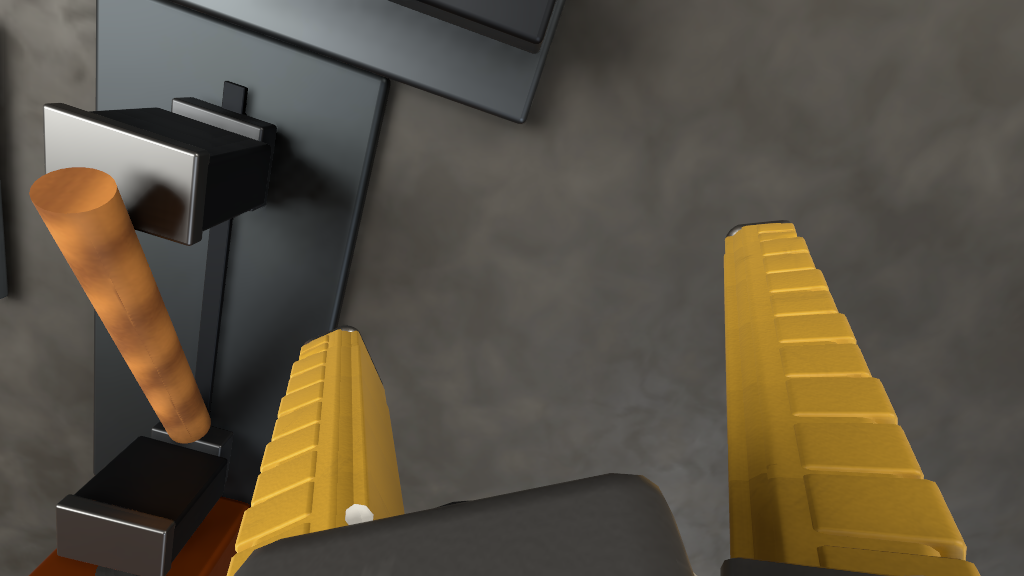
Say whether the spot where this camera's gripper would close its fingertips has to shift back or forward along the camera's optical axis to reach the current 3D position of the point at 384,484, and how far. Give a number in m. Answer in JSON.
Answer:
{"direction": "back", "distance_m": 0.061}

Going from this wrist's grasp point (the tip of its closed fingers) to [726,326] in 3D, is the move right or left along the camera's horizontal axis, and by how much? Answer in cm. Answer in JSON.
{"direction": "right", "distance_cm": 3.6}

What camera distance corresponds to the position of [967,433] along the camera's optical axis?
1.192 ft

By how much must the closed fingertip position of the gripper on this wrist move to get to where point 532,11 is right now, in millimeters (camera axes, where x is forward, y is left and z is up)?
(20, 2, 114)

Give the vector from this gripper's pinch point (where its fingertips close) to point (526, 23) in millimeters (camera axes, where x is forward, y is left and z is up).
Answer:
(22, 5, 111)

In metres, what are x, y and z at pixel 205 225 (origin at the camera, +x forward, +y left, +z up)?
(0.231, 0.143, 0.029)

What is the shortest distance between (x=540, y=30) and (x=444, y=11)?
39 mm

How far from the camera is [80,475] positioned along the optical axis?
40.3 cm

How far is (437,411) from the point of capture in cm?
36.9

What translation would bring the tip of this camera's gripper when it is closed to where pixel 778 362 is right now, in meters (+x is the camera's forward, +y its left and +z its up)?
(-0.080, -0.037, -0.004)

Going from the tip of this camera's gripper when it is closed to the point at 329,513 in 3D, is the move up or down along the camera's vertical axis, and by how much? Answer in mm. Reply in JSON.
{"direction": "down", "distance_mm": 30}

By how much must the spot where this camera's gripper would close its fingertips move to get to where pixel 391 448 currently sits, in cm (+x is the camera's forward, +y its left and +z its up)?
(-3.2, 4.4, -3.6)

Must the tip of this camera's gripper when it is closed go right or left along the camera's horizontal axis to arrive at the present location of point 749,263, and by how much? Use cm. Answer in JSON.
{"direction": "right", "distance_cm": 5.0}

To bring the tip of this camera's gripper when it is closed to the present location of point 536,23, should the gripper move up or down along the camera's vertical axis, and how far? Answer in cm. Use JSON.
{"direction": "up", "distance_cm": 11.0}

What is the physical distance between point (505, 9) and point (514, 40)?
0.024m

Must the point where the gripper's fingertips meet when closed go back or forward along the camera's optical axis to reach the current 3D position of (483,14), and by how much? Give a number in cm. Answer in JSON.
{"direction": "forward", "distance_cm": 2.1}

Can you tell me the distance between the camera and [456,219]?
0.313 m

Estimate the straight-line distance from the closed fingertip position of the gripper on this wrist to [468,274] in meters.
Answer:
0.164

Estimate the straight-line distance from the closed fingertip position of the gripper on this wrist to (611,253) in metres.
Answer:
0.162

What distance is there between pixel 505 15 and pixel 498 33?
17 mm
